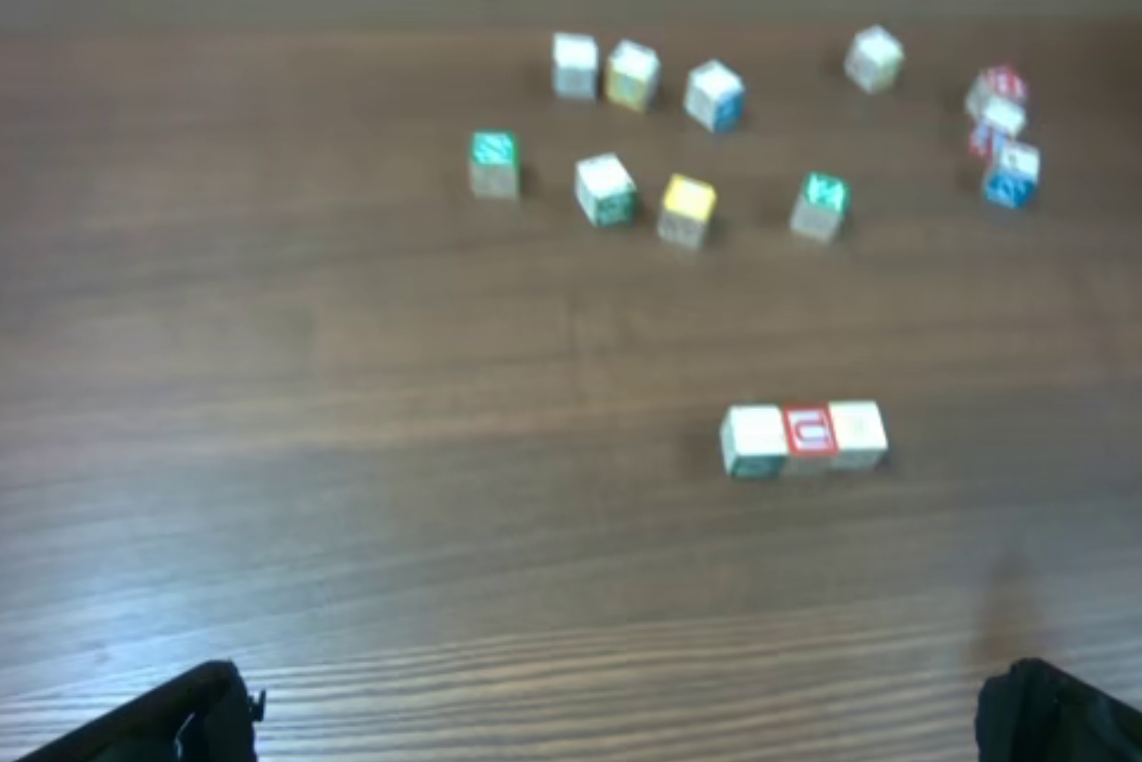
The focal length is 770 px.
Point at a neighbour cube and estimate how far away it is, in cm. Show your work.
Pixel: (713, 91)
Edge pixels: (690, 78), (739, 115)
Size in the image = sqrt((739 - 690)^2 + (115 - 78)^2) = 61 px
Actual size: about 4.7 cm
Distance from the camera = focal length * actual size / size in the image = 770 * 4.7 / 61 = 59.3 cm
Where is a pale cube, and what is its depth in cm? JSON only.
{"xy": [872, 67], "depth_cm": 62.9}
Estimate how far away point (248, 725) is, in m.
0.095
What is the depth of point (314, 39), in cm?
60.8
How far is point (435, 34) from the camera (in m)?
0.623
